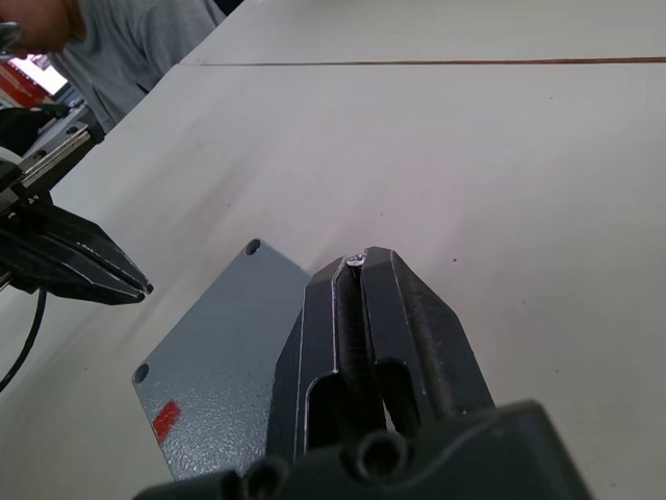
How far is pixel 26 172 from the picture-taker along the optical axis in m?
0.19

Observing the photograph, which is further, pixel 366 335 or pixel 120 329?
pixel 120 329

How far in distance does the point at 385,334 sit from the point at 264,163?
0.27 m

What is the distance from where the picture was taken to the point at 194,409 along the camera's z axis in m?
0.12

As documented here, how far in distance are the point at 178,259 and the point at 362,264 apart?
0.22 metres

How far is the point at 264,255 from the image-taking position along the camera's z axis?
0.490ft

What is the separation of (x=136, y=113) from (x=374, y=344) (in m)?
0.56

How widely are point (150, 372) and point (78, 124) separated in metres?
0.15

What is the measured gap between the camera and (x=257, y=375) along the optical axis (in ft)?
0.40

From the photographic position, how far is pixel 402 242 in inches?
7.88

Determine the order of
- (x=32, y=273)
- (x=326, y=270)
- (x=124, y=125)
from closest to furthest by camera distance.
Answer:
(x=326, y=270) → (x=32, y=273) → (x=124, y=125)

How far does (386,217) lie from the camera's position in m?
0.22

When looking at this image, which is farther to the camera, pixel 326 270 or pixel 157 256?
pixel 157 256

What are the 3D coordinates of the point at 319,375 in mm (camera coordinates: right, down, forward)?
(-2, 20, 63)

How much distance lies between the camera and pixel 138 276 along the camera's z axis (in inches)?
6.67

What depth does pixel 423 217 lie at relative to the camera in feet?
0.68

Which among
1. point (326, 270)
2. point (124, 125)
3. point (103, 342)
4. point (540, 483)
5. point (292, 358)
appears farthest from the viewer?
point (124, 125)

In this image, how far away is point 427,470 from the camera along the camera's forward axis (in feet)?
0.17

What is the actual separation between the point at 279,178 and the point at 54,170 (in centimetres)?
13.4

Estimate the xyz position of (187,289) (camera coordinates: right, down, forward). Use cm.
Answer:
(-9.3, 2.6, 25.8)

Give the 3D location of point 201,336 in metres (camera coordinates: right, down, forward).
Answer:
(-0.046, 0.031, 0.140)

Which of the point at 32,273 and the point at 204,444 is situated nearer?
the point at 204,444

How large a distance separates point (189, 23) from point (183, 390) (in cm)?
89.5
